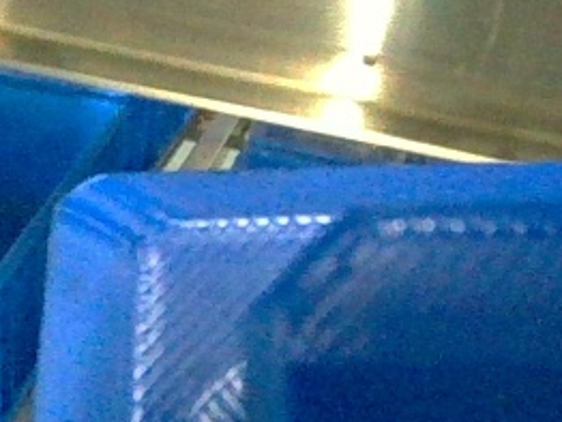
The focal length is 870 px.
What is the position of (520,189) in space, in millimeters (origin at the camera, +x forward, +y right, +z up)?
(83, 23, 2)

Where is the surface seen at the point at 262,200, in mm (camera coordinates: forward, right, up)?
(93, -2, 1)

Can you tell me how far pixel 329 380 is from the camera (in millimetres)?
66

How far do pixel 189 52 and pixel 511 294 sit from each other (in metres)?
0.247

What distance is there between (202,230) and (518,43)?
0.216 m

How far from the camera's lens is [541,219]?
0.080 m

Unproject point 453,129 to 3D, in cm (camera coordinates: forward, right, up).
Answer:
(30.1, 6.0, 2.8)

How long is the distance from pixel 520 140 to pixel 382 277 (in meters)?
0.237

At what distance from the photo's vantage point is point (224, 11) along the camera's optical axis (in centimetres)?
29.6

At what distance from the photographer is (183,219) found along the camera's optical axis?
0.093 meters

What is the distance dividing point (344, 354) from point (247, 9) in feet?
0.788

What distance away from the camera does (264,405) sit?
0.064 meters

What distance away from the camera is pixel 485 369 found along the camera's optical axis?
6.9cm

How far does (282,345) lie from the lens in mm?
68

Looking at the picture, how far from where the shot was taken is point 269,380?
66 millimetres

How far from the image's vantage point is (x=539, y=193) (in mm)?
82
